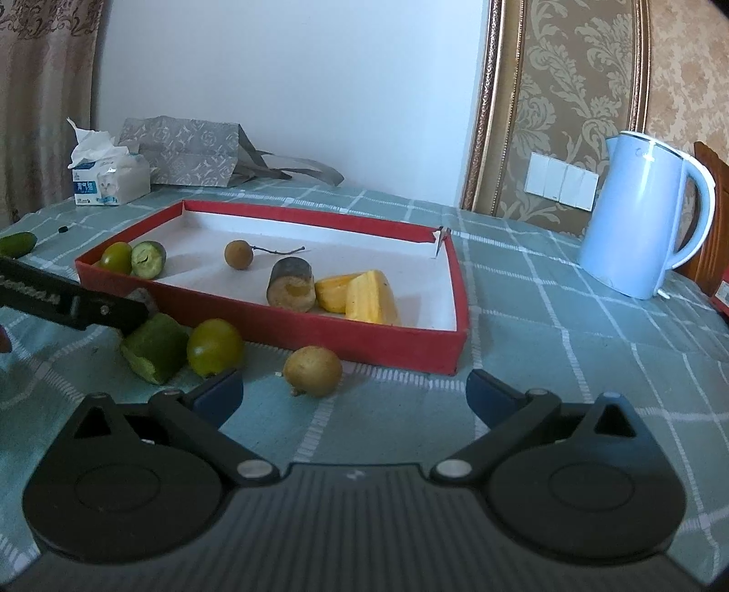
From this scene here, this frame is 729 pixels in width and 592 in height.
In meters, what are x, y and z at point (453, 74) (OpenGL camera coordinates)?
(0.227, 0.490, -0.642)

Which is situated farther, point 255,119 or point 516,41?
point 255,119

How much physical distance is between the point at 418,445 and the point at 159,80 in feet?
3.71

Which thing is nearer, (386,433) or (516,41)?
(386,433)

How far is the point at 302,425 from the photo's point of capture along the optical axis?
166 mm

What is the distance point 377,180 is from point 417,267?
51.1 centimetres

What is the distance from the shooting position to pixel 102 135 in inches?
16.40

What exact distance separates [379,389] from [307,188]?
1.608 ft

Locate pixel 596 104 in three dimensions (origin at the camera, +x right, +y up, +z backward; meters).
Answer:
(0.526, 0.400, -0.514)

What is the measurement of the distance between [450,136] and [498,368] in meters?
0.65

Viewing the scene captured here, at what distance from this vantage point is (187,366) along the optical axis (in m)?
0.19

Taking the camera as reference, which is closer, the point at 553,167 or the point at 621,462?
the point at 621,462

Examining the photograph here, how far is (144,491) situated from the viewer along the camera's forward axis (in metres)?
0.04

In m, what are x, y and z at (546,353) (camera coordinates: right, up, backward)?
(0.156, -0.053, -0.241)

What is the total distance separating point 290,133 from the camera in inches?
30.78

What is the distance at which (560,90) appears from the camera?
526mm

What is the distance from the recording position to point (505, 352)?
24.0 centimetres

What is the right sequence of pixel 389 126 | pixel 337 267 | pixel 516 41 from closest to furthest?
pixel 337 267 < pixel 516 41 < pixel 389 126

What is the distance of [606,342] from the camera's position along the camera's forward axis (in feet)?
0.86

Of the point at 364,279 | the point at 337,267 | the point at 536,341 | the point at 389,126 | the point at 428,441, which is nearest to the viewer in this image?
the point at 428,441

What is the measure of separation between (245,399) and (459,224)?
1.461 feet

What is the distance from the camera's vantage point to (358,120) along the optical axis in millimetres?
737

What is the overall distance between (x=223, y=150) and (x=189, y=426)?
0.57m
